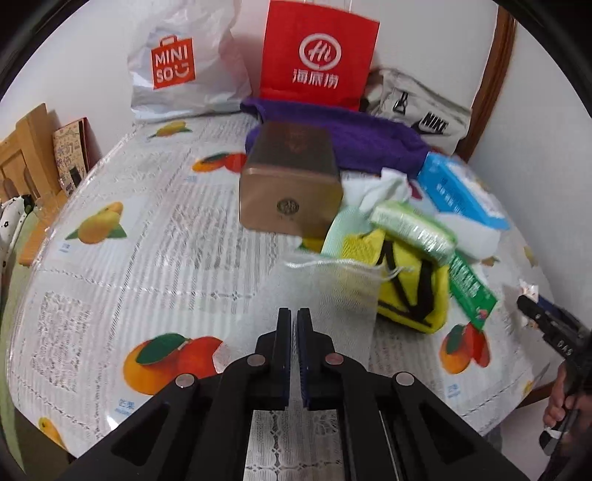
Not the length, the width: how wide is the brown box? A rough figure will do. About 8 cm
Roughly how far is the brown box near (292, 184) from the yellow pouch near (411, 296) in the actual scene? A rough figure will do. About 13 cm
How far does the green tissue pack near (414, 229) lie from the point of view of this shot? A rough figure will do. About 15 cm
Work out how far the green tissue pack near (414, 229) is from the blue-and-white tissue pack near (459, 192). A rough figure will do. About 17 cm
